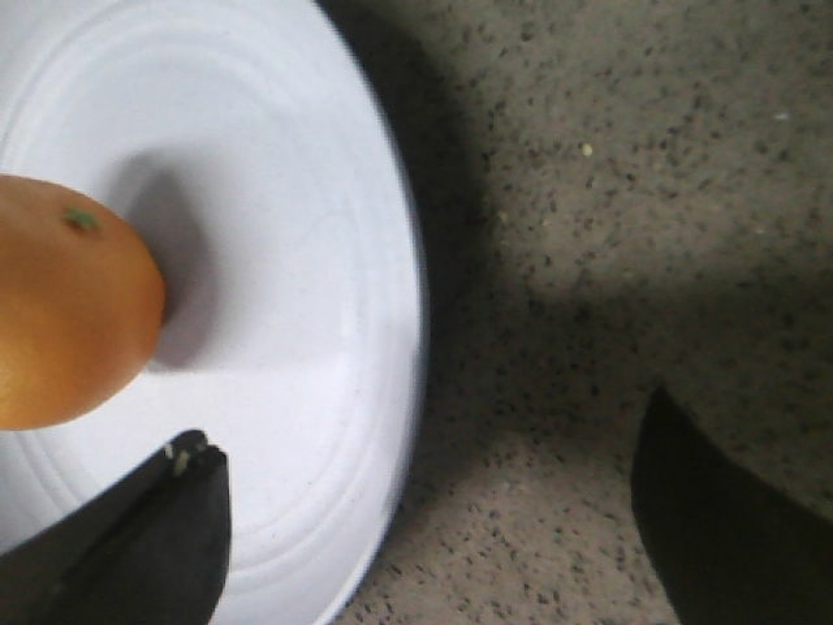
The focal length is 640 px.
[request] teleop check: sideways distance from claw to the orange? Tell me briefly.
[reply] Looks like 8.9 cm to the left.
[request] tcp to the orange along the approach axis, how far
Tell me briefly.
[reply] 5.9 cm in the pointing direction.
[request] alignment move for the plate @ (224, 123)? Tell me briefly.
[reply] 6.2 cm to the left and 5.1 cm up, roughly.
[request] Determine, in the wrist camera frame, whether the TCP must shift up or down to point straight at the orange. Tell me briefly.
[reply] Head up to aim at the orange.
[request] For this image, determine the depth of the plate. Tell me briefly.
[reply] I'd say 20.0 cm.
